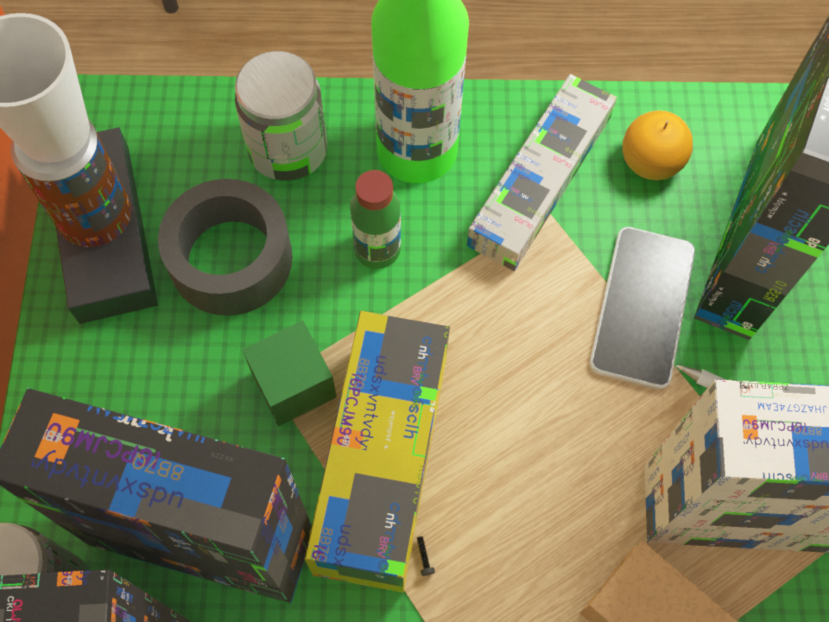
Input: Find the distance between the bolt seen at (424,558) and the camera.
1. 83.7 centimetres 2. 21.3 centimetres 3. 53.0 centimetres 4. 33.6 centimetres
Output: 1.
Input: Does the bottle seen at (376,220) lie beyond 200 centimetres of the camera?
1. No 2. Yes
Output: 1.
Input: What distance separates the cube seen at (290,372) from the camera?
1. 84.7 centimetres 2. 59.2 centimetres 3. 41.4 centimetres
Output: 1.
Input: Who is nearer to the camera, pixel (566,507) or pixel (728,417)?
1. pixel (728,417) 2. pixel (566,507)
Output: 1.
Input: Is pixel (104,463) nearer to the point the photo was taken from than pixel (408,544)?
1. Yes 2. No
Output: 1.
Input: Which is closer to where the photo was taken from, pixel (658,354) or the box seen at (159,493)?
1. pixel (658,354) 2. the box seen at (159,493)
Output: 2.
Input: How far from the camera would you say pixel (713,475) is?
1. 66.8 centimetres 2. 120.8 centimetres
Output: 1.
